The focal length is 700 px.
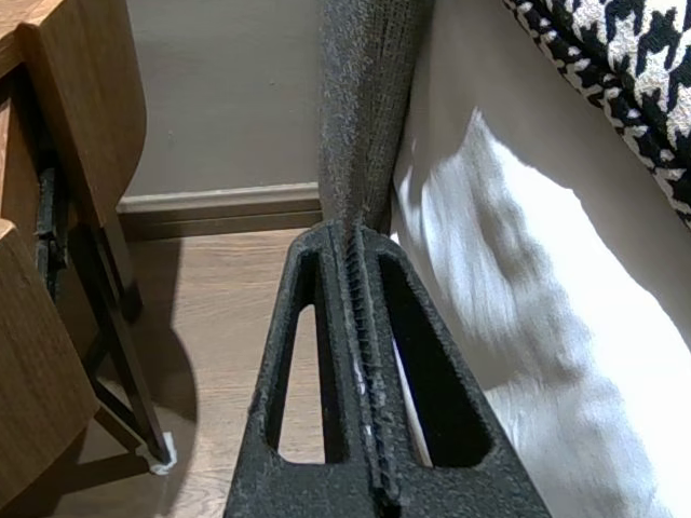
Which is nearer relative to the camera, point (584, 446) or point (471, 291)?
point (584, 446)

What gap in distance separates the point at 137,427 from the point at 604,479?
0.613 metres

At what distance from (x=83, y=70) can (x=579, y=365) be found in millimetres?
300

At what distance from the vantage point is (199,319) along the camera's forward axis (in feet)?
3.098

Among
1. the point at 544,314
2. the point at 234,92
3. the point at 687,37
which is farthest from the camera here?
the point at 234,92

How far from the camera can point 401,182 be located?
0.522m

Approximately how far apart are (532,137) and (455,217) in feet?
0.301

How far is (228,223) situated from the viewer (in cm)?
102.1

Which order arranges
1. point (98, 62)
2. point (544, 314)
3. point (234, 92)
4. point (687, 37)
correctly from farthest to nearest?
point (234, 92) → point (98, 62) → point (544, 314) → point (687, 37)

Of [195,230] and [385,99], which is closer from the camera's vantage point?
[385,99]

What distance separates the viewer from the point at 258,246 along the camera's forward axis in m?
1.037

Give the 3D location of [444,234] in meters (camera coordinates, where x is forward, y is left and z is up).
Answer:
(0.442, -0.060, 0.015)

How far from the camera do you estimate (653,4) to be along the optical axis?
25.9 cm

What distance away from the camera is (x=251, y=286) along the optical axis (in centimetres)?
98.7

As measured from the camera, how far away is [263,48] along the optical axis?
2.634 ft

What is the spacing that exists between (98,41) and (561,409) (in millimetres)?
317

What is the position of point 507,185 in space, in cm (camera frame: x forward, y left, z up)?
(35.3, -7.9, 3.6)

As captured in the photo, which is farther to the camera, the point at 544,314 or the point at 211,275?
the point at 211,275

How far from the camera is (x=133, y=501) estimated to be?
77.9 centimetres

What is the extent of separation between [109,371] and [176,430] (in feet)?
0.358

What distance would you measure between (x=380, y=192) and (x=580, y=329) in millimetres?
276

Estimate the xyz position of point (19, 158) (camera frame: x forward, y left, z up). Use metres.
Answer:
(0.348, 0.170, 0.053)

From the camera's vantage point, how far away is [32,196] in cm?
36.6
